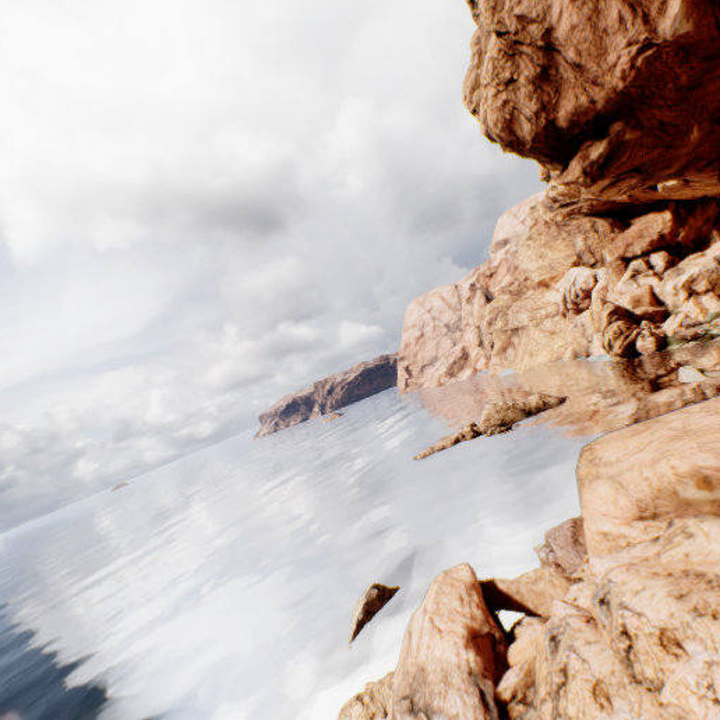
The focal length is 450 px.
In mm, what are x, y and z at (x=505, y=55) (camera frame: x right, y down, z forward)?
(10105, -20762, 31375)

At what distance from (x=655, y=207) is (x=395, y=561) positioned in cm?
6559

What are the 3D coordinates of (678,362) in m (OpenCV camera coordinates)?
(32.13, 0.35, 43.29)

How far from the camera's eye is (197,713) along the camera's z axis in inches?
750

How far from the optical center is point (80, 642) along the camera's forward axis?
3457cm

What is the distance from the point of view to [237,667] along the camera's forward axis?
21.4 metres

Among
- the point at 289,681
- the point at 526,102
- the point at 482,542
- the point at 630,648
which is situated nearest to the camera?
the point at 630,648

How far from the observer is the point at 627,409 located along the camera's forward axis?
35395 mm

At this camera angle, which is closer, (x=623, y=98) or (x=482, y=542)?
(x=482, y=542)

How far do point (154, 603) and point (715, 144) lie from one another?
178 feet

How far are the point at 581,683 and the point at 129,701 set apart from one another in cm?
2604

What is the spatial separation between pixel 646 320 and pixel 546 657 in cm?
6009

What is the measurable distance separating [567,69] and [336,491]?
41539 mm

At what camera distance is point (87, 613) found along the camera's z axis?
41.9 metres

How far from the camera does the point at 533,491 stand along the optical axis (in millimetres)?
27238

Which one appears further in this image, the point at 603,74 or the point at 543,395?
the point at 543,395

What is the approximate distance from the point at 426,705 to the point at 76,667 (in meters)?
33.6

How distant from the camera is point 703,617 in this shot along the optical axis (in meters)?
4.91

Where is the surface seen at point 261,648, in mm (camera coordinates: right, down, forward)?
(-4970, 14781, 22265)

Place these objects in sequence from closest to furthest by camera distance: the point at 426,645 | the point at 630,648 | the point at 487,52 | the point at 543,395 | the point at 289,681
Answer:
the point at 630,648, the point at 426,645, the point at 289,681, the point at 487,52, the point at 543,395

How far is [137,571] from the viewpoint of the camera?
50.3m

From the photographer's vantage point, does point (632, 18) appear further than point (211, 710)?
Yes

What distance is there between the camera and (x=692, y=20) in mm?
22357
